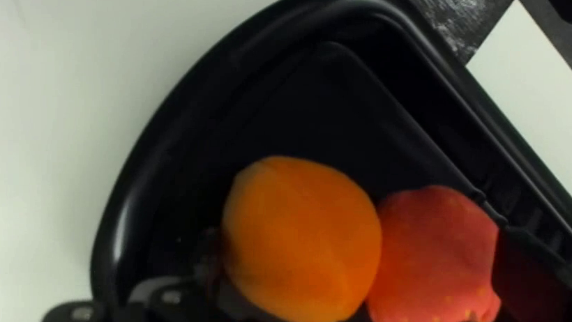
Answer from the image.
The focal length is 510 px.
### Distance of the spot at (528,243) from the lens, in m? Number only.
0.146

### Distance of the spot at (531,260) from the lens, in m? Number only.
0.140

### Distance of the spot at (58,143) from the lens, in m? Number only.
0.168

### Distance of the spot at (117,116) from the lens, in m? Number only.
0.175

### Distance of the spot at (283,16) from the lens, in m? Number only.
0.169

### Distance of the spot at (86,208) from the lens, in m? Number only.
0.171

